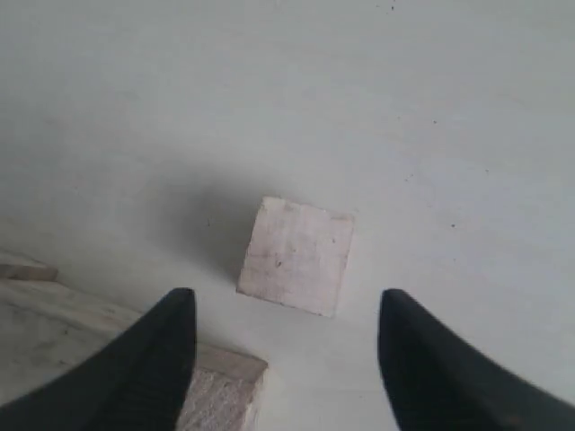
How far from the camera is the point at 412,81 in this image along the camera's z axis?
22.7cm

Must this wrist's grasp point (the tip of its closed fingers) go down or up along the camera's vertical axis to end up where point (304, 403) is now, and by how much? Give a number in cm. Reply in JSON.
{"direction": "down", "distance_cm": 5.8}

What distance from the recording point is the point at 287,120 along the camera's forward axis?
0.227 m

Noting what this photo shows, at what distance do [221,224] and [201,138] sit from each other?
0.152ft

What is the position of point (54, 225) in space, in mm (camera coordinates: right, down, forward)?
(-116, 13, 223)

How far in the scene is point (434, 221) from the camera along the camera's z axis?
212mm

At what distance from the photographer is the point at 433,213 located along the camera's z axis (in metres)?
0.212

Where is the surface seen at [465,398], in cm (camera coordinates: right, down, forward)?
(2.8, 3.2, 7.1)

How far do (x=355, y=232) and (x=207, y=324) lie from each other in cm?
8.3

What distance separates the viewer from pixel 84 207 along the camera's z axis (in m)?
0.224

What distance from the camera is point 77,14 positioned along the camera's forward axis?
247 mm

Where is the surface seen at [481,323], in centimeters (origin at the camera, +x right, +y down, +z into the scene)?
(8.8, 5.6, 20.1)

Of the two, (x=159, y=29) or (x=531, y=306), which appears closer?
(x=531, y=306)

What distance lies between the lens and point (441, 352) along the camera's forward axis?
3.35 inches

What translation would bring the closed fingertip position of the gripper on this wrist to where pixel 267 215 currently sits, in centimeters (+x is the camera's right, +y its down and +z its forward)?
(-0.9, -2.7, 5.1)

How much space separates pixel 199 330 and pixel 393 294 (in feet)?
0.407

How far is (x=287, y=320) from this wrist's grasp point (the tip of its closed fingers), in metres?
0.090

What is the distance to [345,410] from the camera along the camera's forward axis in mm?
197

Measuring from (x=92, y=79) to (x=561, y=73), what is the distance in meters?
0.241

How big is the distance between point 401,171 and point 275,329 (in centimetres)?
9.7

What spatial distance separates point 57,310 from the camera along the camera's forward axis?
0.550 feet

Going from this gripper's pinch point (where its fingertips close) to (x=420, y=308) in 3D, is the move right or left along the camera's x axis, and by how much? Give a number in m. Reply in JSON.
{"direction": "right", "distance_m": 0.030}

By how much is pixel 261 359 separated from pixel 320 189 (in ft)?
0.276
